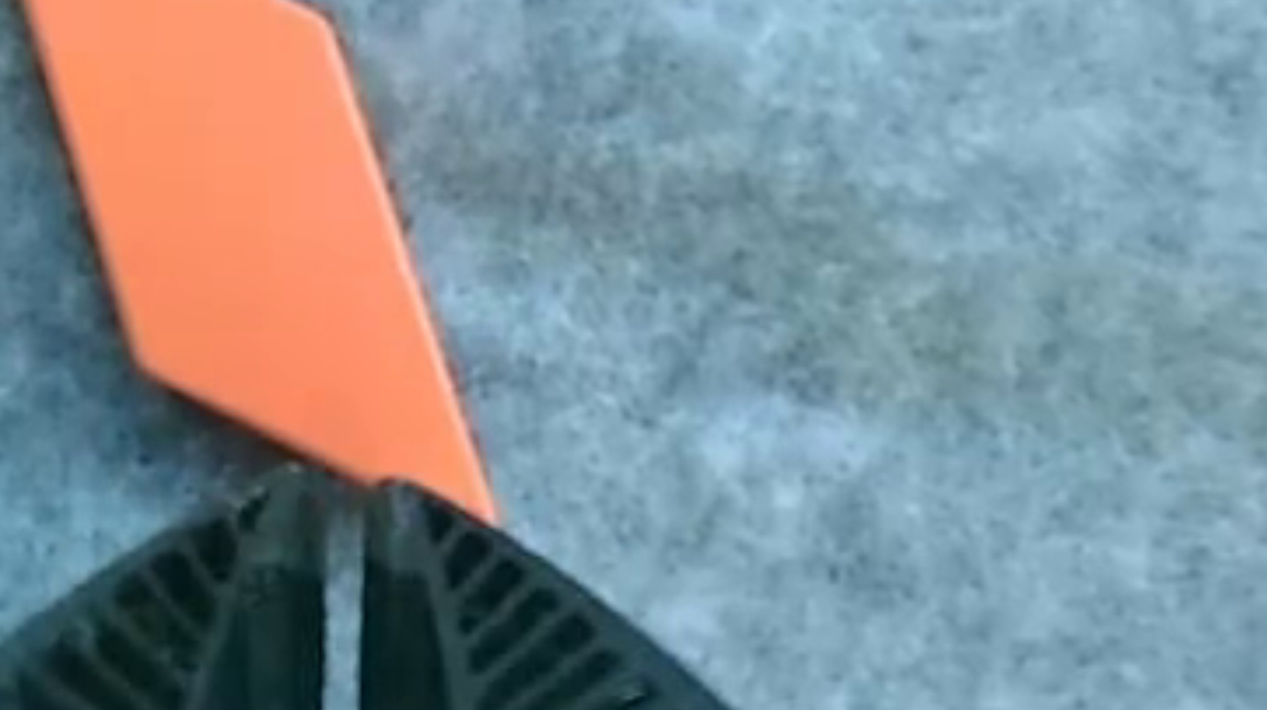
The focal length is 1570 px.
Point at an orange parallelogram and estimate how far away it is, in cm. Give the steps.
Location: (208, 106)
Endpoints: (99, 241), (374, 148)
Span in pixels = √((374 − 99)² + (241 − 148)²) = 290 px
True span ≈ 2.5 cm
Distance = focal length × true span ÷ span in pixels = 1570 × 2.5 ÷ 290 = 13.5 cm
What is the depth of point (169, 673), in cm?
10.2
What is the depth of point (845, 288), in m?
0.149
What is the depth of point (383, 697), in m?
0.114
